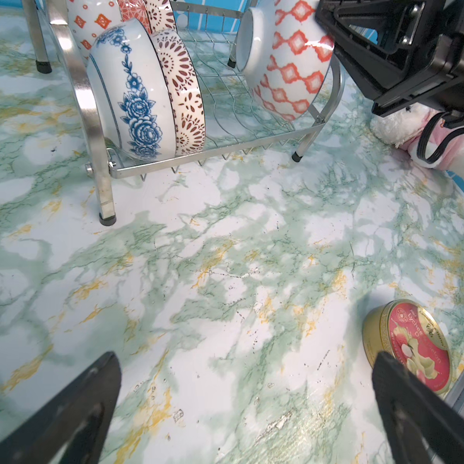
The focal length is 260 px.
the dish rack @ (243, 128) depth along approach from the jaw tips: 401 mm
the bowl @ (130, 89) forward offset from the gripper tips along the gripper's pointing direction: 158 mm
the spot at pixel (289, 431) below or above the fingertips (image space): below
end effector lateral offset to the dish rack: 4 mm right
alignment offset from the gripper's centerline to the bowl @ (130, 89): 86 mm left, 81 mm up
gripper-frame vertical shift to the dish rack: 16 mm up
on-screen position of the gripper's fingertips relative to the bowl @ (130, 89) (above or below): below
